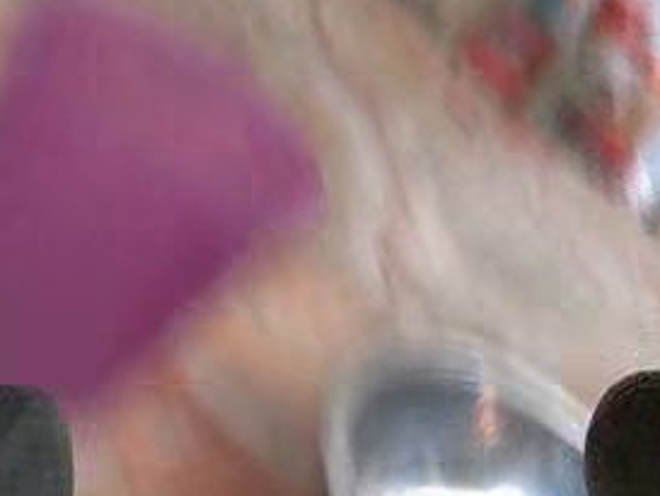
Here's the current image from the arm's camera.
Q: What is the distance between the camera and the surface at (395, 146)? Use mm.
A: Approximately 670 millimetres.
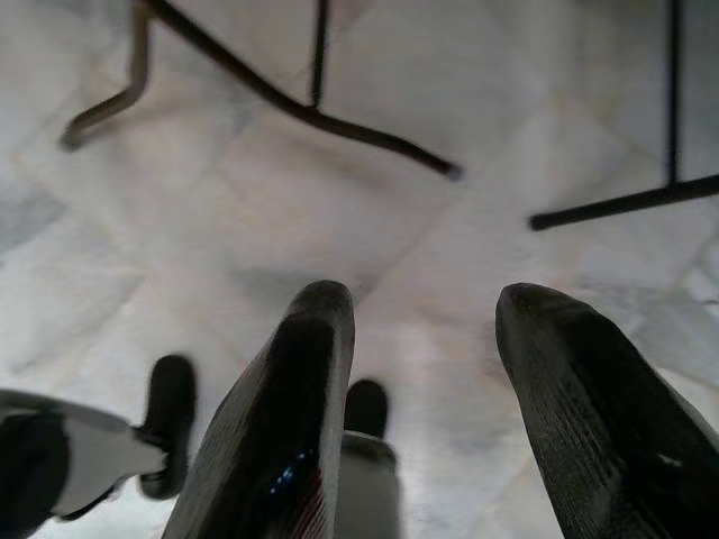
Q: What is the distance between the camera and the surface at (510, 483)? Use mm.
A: Approximately 621 millimetres.
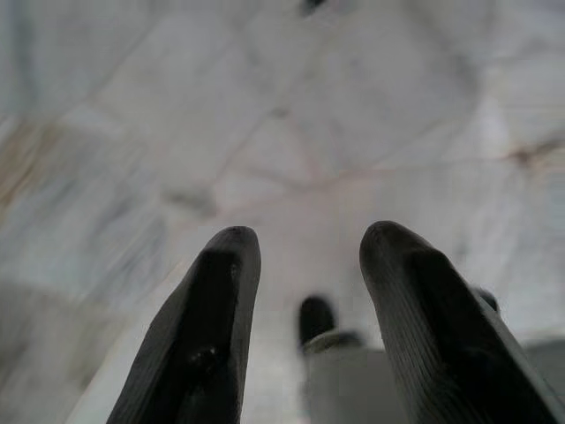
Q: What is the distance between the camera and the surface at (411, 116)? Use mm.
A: Approximately 765 millimetres.
